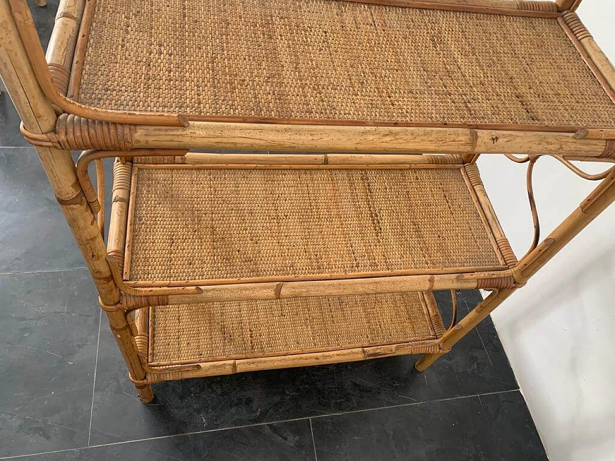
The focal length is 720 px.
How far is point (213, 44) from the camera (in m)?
0.931
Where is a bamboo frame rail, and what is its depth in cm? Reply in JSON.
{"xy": [362, 140], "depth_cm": 87.5}
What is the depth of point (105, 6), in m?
0.919
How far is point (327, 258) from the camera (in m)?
1.140
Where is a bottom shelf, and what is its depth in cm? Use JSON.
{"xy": [296, 329], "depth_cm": 129.0}
